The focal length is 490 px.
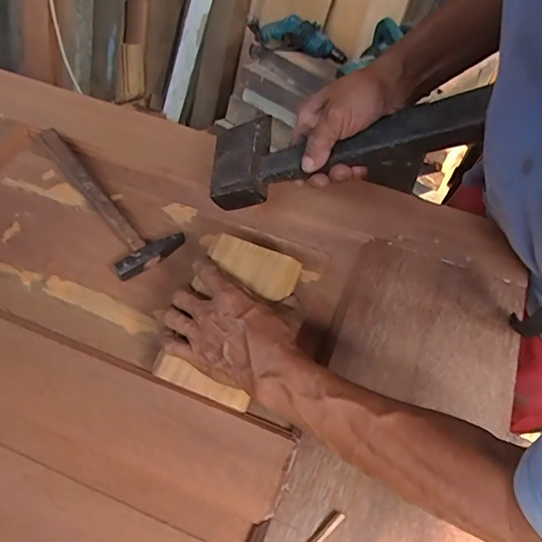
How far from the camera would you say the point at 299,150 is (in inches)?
20.34

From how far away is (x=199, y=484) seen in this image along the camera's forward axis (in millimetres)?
469

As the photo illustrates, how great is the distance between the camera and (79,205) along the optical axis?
0.652 meters

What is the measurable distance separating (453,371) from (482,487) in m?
0.204

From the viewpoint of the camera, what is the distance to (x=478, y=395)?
0.514 m

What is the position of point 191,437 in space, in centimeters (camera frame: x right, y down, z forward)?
(-7.9, 16.5, 49.1)

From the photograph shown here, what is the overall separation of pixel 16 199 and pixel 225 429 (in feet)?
1.365

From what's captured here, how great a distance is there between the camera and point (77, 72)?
1.687m

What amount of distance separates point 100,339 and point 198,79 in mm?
1433

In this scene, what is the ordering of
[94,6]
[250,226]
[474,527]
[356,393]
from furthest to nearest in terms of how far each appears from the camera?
[94,6]
[250,226]
[356,393]
[474,527]

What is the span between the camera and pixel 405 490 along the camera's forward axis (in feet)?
1.189

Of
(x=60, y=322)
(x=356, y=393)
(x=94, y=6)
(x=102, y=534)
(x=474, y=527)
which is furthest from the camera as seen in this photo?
(x=94, y=6)

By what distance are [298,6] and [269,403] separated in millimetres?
1395

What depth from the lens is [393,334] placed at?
0.552m

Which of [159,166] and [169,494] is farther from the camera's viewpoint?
[159,166]

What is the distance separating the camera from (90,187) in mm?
640

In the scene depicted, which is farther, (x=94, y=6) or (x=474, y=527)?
(x=94, y=6)

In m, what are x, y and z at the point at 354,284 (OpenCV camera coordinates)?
(0.101, 0.016, 0.595)

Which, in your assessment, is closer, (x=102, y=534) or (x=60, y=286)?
(x=102, y=534)

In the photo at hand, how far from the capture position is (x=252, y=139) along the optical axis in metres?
0.574

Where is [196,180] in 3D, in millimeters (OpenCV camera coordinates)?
(-103, -126, 682)

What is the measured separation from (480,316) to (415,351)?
3.73 inches

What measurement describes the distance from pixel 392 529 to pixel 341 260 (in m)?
0.304
